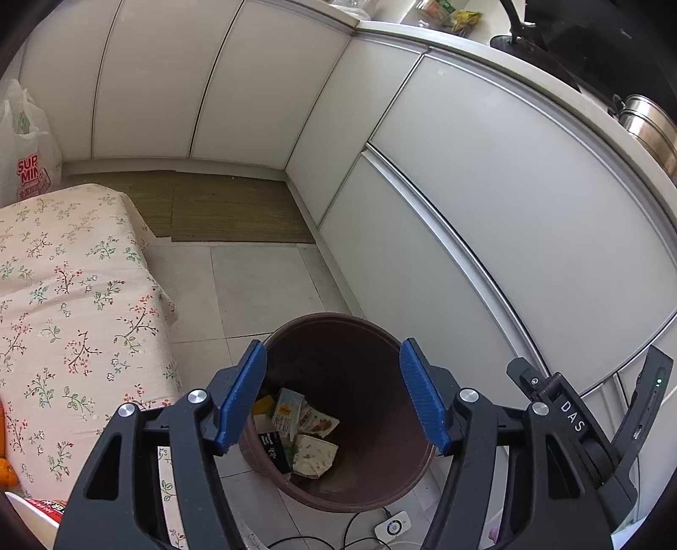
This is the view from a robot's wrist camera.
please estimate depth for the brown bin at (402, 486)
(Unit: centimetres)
22.4 cm
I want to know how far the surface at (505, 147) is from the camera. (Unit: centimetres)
33.7 cm
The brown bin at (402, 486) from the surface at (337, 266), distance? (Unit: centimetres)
65.0 cm
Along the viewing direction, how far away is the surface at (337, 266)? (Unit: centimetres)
80.6 cm
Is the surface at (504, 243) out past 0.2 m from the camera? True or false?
true
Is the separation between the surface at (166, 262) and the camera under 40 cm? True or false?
false
